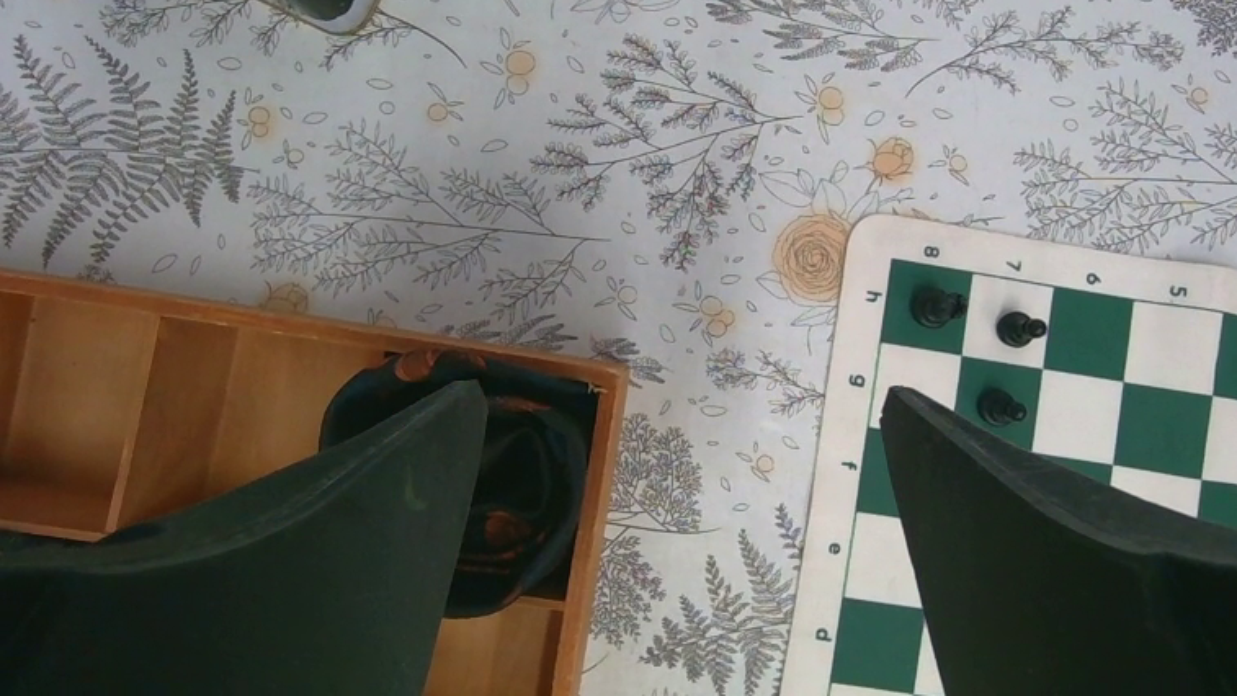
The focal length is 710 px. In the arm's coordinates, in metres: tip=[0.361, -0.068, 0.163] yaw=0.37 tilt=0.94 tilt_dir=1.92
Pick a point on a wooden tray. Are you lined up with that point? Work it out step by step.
Wooden tray: at (205, 381)
Spot straight below the gripper: (677, 378)
Offset right in the picture ≈ -0.194 m
Offset up in the picture ≈ -0.002 m
Picture right, in the arm's axes = (cos(yaw), sin(yaw)) = (cos(0.37), sin(0.37)) = (0.932, 0.362)
Picture up, in the arm's axes = (-sin(yaw), cos(yaw)) = (-0.362, 0.932)
Move = offset right × picture right + offset up × picture up = -0.194 × (0.932, 0.362) + (-0.002) × (-0.362, 0.932) = (-0.180, -0.072) m
Target = tip + move = (0.361, -0.068) + (-0.180, -0.072) = (0.181, -0.140) m
Distance to move = √((-0.180)² + (-0.072)²) = 0.194 m
Lined up (within 0.02 m)? 0.194 ≥ 0.02, so no
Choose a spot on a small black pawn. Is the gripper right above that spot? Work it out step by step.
Small black pawn: at (935, 304)
Spot straight below the gripper: (677, 378)
Offset right in the picture ≈ 0.108 m
Offset up in the picture ≈ 0.031 m
Picture right, in the arm's axes = (cos(yaw), sin(yaw)) = (cos(0.37), sin(0.37)) = (0.932, 0.362)
Picture up, in the arm's axes = (-sin(yaw), cos(yaw)) = (-0.362, 0.932)
Move = offset right × picture right + offset up × picture up = 0.108 × (0.932, 0.362) + 0.031 × (-0.362, 0.932) = (0.089, 0.068) m
Target = tip + move = (0.361, -0.068) + (0.089, 0.068) = (0.450, 0.000) m
Distance to move = √(0.089² + 0.068²) = 0.112 m
Lined up (within 0.02 m)? 0.112 ≥ 0.02, so no
